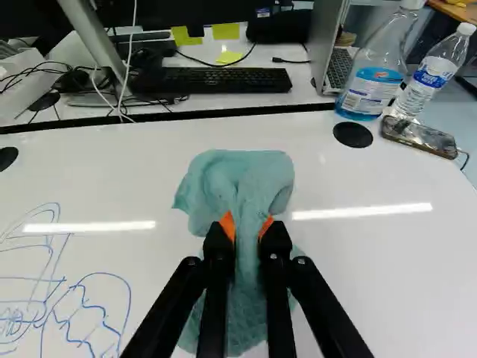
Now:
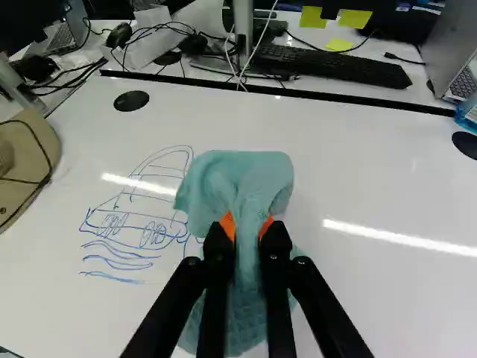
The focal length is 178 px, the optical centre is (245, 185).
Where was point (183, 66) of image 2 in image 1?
[58, 108]
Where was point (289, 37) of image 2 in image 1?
[180, 56]
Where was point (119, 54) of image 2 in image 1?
out of view
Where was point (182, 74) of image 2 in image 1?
[57, 117]
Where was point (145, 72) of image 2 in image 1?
[15, 124]
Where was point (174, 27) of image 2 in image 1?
[45, 69]
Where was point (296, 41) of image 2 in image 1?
[187, 59]
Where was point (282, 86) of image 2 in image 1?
[168, 110]
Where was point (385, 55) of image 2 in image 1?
[272, 60]
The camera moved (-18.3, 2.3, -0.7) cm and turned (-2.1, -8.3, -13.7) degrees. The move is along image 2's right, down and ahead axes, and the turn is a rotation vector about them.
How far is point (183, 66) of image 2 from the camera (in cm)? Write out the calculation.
In image 1: (58, 108)
Lens distortion: too large to triangulate
Estimated depth ≈ 54.4 cm
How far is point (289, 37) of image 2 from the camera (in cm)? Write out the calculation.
In image 1: (180, 56)
Lens distortion: small
Without the rotation = (180, 56) rotated by (2.1, 8.3, 13.7) degrees = (239, 41)
Shift in x = 239 - 289 = -50 px
Pixels from centre = 239 - 245 = -6 px
Depth = (focal length × move right - pixels from centre × move ahead) / shift = (178 × (-18.3) - (-6) × (-0.7)) / (-50) = (-3257.4 - 4.2) / (-50) = -3261.6 / (-50) = 65.2 cm
